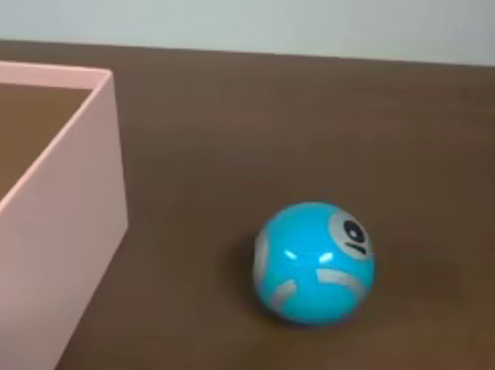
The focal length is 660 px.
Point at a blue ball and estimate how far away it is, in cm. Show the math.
Position in the image: (312, 269)
Opposite edges: (314, 203), (314, 324)
Span in pixels = 324 - 203 = 121 px
Actual span ≈ 5.6 cm
Depth = focal length × actual span / span in pixels = 660 × 5.6 / 121 = 30.5 cm
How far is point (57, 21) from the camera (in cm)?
63.6
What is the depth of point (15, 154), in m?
0.374
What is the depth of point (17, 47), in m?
0.628
